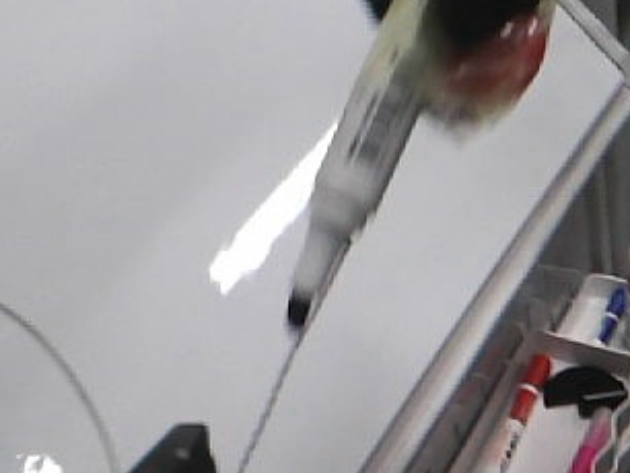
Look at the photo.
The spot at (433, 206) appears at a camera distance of 552 millimetres.
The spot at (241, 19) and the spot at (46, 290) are 188 millimetres apart.
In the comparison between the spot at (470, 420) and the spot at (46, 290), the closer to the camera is the spot at (46, 290).
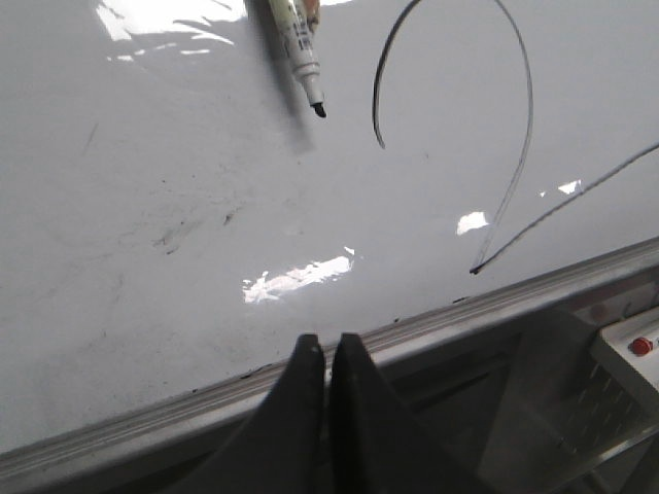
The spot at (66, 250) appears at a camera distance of 216 millimetres.
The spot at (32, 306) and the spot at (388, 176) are 178 millimetres apart.
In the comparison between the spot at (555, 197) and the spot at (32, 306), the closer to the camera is the spot at (32, 306).
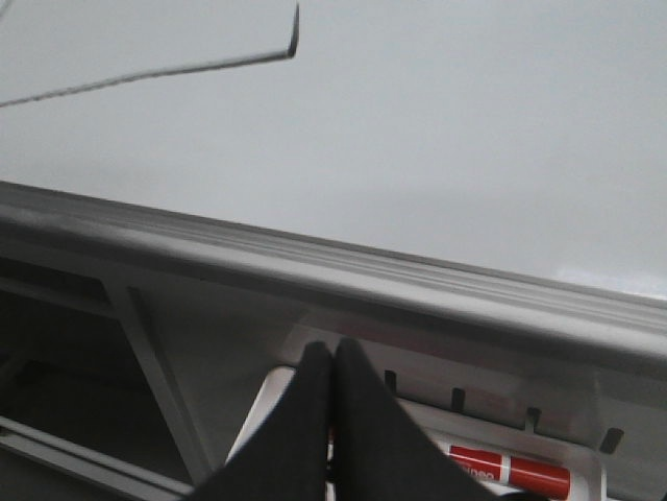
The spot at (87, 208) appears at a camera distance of 243 millimetres.
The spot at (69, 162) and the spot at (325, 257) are 140 millimetres apart.
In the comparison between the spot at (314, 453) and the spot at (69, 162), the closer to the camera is the spot at (314, 453).
